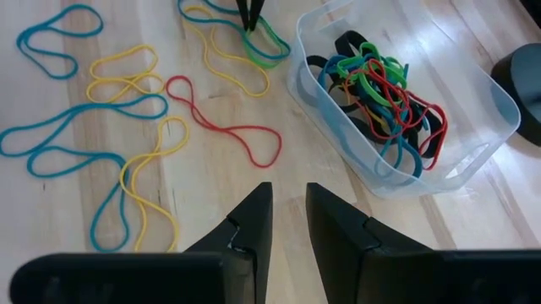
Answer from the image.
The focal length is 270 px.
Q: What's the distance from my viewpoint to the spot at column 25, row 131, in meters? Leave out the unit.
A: 0.246
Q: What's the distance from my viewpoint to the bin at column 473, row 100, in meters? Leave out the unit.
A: 0.353
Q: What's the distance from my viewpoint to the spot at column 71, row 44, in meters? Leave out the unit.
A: 0.284
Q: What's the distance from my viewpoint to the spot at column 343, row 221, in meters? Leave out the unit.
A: 0.074
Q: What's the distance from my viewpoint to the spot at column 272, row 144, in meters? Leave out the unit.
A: 0.284
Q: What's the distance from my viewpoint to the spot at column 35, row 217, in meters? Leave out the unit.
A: 0.225
